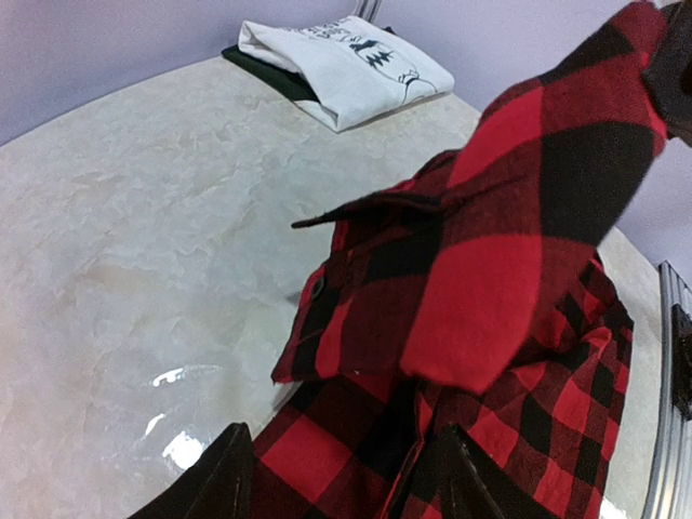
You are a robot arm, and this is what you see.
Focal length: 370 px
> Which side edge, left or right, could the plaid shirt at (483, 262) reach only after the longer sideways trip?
Left.
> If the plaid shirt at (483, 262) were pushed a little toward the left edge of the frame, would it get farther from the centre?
No.
